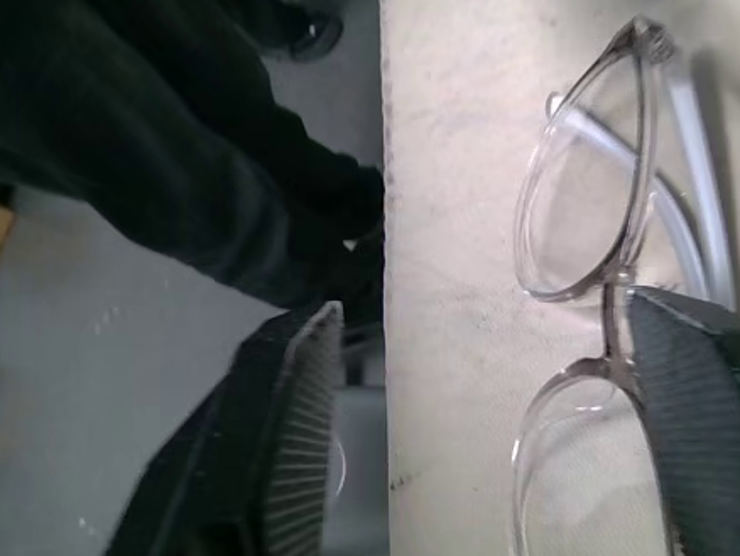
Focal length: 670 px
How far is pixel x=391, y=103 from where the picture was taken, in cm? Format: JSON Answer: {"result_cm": 20.0}
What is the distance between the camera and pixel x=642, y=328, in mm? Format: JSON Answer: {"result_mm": 102}
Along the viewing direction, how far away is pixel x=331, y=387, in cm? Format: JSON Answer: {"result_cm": 9.8}
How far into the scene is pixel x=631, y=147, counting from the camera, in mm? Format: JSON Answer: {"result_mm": 141}
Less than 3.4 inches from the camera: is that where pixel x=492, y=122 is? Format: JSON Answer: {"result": false}
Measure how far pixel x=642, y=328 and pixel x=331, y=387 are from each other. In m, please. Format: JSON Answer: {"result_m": 0.049}
